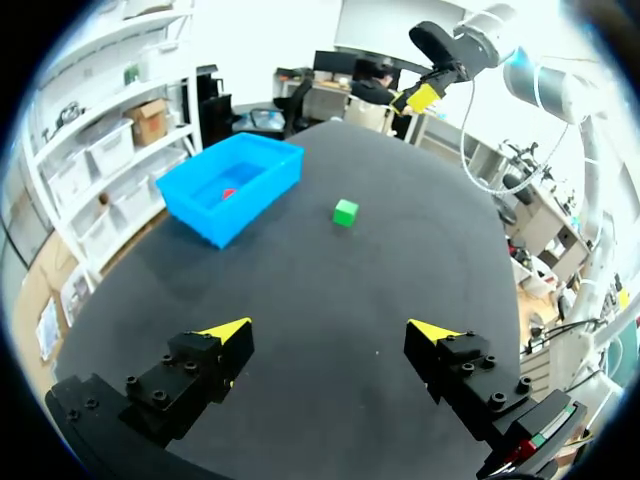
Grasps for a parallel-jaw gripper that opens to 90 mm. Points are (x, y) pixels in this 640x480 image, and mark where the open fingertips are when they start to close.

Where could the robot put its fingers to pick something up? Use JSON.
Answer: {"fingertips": [[329, 211], [358, 222]]}

